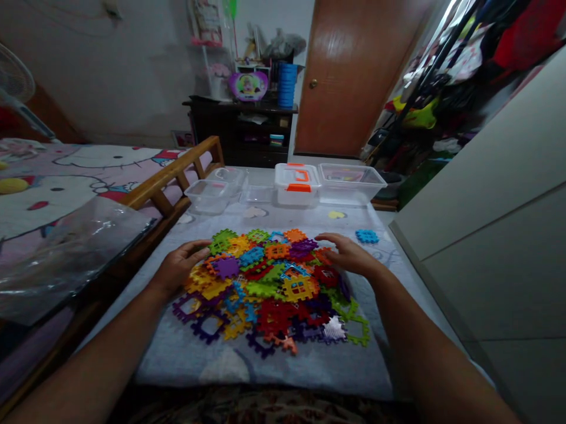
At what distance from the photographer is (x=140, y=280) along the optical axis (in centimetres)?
37.4

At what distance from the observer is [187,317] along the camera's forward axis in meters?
0.32

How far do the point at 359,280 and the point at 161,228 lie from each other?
0.63 m

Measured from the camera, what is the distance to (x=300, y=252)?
412mm

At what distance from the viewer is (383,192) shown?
1.62m

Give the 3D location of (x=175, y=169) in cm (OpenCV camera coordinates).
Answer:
(-36.6, -19.4, 62.1)

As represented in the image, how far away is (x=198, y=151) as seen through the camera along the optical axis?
2.508ft

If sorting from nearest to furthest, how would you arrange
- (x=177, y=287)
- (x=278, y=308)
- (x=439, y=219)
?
(x=278, y=308) < (x=177, y=287) < (x=439, y=219)

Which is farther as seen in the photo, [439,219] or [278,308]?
[439,219]

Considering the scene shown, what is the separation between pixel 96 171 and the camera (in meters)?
0.85

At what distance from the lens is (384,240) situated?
1.670 ft

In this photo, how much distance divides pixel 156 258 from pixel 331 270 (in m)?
0.40

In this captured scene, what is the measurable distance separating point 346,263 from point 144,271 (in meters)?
0.41

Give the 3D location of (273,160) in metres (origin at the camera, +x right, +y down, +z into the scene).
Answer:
(-0.090, -0.695, 1.823)

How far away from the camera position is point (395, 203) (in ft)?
5.03

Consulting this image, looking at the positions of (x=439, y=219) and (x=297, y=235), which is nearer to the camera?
(x=297, y=235)

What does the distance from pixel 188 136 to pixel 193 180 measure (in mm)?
1952

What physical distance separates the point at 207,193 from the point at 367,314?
0.60 m

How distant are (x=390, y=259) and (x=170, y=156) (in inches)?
47.33

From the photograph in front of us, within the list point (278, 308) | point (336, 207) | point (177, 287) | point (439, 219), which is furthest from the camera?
point (439, 219)

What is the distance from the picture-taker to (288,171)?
2.017 ft

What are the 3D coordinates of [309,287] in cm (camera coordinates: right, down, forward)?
(4.9, 18.4, 33.9)

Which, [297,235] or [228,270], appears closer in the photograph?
[228,270]
